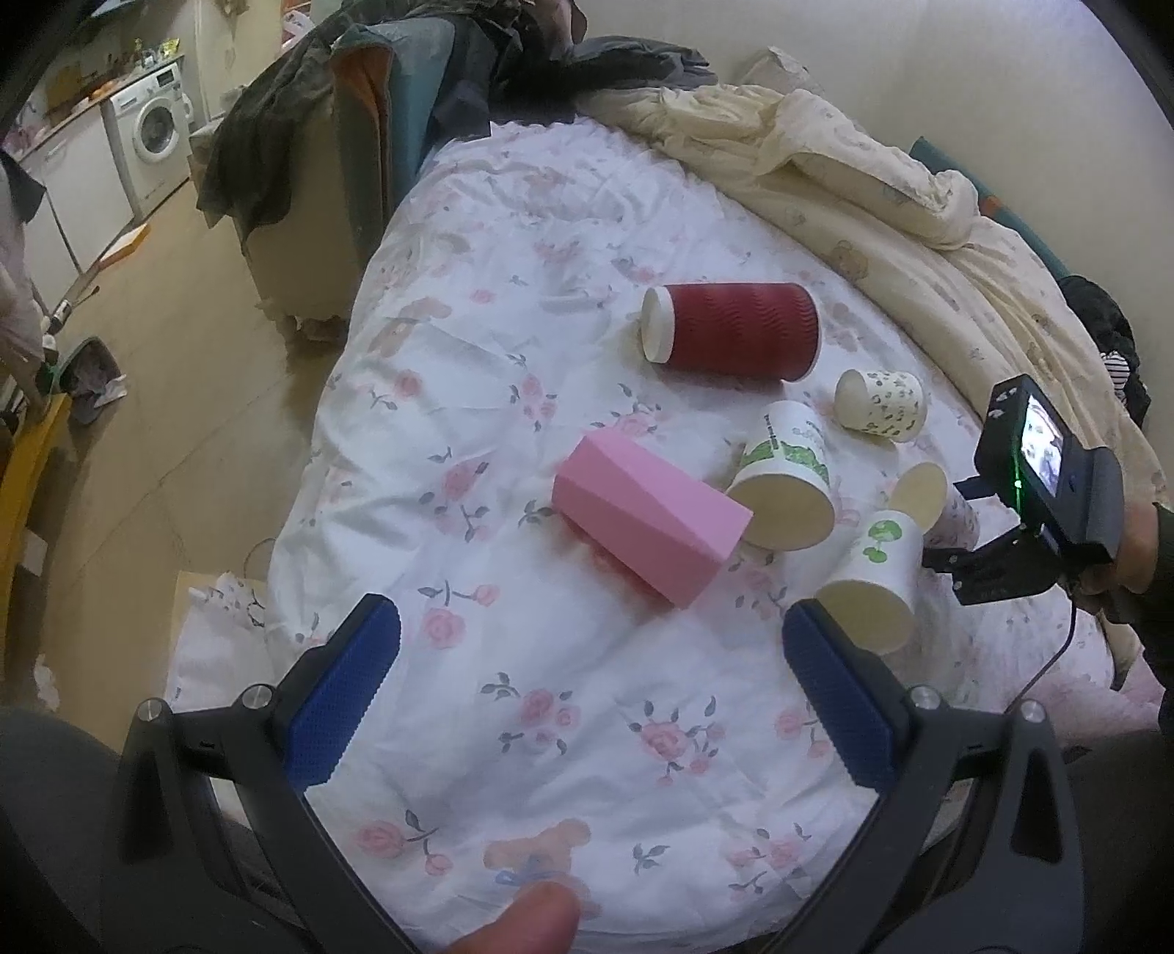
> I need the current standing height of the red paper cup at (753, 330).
2.9 inches
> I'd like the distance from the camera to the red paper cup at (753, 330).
12.0 inches
